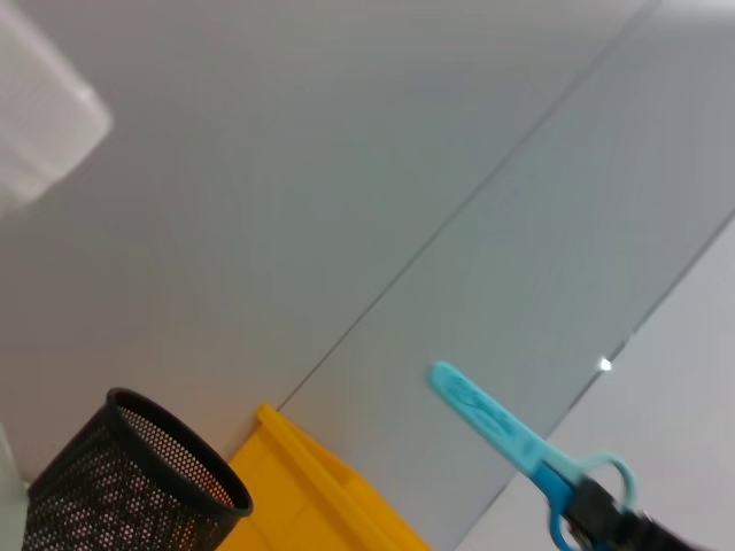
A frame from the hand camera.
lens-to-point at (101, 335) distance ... 423 millimetres
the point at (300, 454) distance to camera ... 478 millimetres
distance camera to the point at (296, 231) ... 477 millimetres
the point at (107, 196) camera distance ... 389 millimetres
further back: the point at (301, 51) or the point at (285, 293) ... the point at (285, 293)
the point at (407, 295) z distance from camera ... 574 millimetres
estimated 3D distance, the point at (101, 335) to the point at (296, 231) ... 141 millimetres
